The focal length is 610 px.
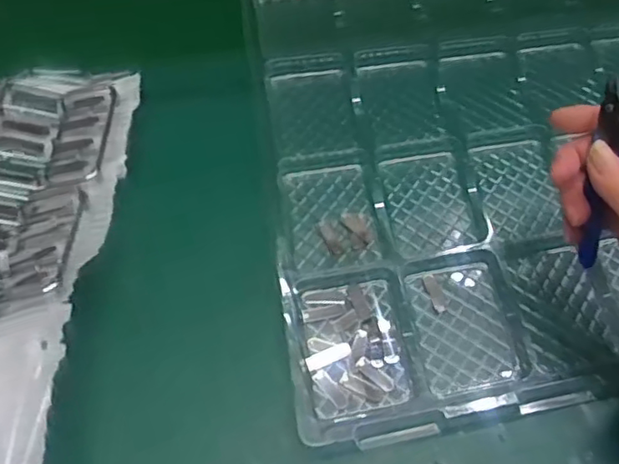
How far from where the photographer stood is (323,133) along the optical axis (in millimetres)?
477

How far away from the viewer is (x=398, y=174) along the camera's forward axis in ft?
1.496

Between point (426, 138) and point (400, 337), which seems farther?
point (426, 138)

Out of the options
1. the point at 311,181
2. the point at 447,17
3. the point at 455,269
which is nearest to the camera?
the point at 455,269

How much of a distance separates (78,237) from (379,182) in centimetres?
20.2

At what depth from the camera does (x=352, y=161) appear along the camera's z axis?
46.3 centimetres

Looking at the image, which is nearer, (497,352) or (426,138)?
(497,352)

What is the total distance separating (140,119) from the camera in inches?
18.72

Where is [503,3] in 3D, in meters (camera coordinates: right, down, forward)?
(0.177, -0.210, 0.520)

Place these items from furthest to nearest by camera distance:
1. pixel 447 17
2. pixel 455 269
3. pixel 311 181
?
pixel 447 17
pixel 311 181
pixel 455 269

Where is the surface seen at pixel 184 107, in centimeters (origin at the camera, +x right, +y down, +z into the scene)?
(-9.1, -9.6, 48.1)

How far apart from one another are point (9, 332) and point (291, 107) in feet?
0.797

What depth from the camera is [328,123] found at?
0.483 metres

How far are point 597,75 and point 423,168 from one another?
0.176m

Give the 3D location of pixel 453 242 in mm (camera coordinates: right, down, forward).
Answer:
(105, 7, 427)

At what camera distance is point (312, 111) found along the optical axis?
1.606ft

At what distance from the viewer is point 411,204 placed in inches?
17.58

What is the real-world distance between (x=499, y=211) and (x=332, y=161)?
0.132 metres

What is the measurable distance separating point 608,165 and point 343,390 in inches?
8.20

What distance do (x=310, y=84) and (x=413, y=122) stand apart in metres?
0.092

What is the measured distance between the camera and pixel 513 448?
360 mm

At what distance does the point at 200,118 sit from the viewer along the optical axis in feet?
1.563

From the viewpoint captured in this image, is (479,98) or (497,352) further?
(479,98)
